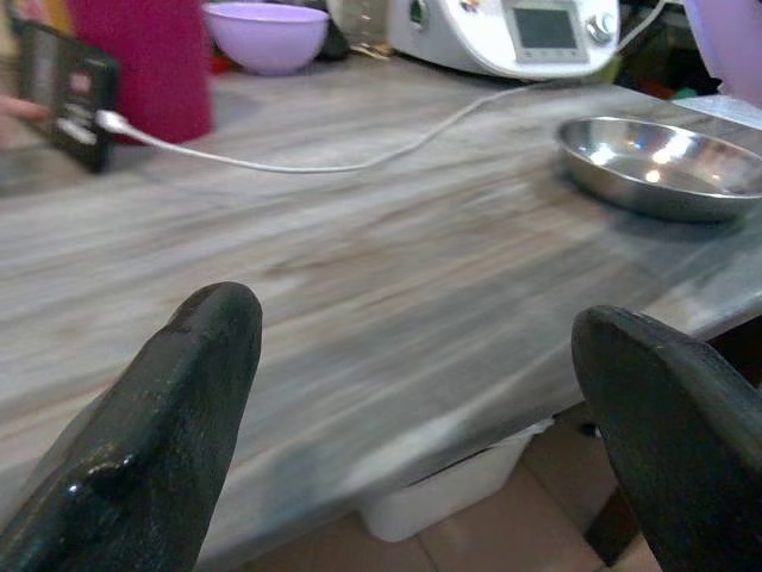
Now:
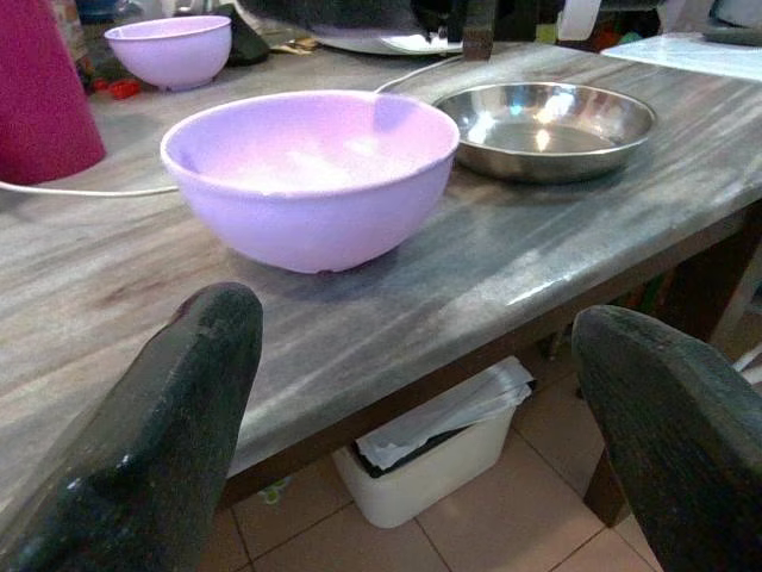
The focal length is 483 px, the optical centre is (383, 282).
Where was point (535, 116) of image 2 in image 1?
[652, 155]
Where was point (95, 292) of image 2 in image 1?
[253, 264]
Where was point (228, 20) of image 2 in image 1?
[325, 15]
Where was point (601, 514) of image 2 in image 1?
[602, 552]
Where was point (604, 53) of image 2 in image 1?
[676, 103]
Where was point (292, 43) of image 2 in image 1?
[367, 46]
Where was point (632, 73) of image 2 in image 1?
[714, 126]
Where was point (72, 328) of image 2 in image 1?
hidden
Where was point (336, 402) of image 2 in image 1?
[540, 405]
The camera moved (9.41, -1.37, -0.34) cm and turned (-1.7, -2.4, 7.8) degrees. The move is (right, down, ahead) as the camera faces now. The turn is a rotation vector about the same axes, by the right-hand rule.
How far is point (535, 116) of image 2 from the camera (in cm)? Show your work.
Same point in image 1: (652, 155)
Lens distortion: small
Without the rotation = (652, 155) rotated by (1.7, 2.4, -7.8) degrees = (660, 98)
Disparity in x = 660 − 535 = 125 px
Pixels from centre = 660 − 383 = 277 px
Depth = (focal length × move right − pixels from centre × move ahead) / disparity = (483 × 9.41 − 277 × (-0.34)) / 125 = (4545.03 − (-94.18)) / 125 = 4639.21 / 125 = 37.1 cm
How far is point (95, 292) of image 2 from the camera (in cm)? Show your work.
Same point in image 1: (253, 264)
Lens distortion: small
Without the rotation = (253, 264) rotated by (1.7, 2.4, -7.8) degrees = (272, 266)
Disparity in x = 272 − 95 = 177 px
Pixels from centre = 272 − 383 = -111 px
Depth = (focal length × move right − pixels from centre × move ahead) / disparity = (483 × 9.41 − (-111) × (-0.34)) / 177 = (4545.03 − 37.74) / 177 = 4507.29 / 177 = 25.5 cm
